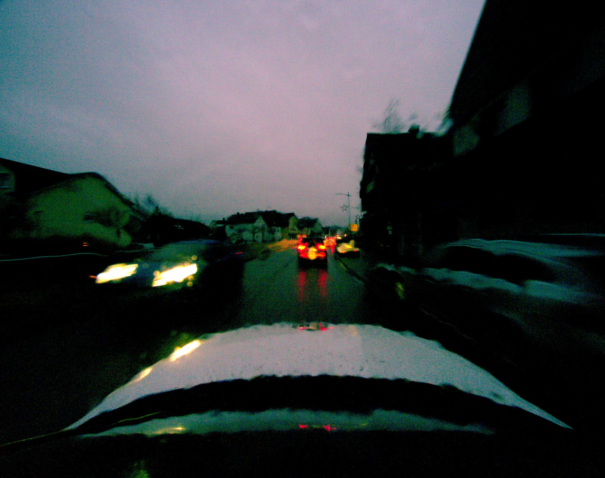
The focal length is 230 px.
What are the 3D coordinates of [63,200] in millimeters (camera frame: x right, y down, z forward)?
(-23466, -3540, 21855)

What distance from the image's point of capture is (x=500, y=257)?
250 cm

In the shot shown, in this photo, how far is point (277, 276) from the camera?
924cm

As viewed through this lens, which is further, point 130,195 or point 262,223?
point 262,223

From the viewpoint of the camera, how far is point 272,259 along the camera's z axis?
16.6m

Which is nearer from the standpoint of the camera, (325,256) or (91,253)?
(91,253)

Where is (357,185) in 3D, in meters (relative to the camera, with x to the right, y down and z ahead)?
(1.64, -1.65, 7.26)

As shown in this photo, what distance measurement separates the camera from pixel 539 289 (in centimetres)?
196

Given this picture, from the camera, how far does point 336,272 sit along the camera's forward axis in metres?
9.92

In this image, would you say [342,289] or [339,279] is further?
[339,279]

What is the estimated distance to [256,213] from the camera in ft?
240

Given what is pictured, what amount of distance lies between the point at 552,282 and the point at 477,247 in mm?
1032

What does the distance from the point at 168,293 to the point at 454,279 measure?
5.27m

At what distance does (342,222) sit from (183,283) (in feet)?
152

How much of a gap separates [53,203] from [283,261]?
2318 centimetres

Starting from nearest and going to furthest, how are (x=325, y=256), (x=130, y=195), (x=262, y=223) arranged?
(x=325, y=256) → (x=130, y=195) → (x=262, y=223)

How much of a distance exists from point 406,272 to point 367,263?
7832 mm

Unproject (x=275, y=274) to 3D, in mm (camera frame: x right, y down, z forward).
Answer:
(-1366, 1566, 9796)

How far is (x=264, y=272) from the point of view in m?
10.2

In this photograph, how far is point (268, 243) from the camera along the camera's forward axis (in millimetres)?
26987

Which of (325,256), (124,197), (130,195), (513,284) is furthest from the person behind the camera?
(130,195)

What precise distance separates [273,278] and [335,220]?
139 feet

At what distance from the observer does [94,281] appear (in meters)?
5.88
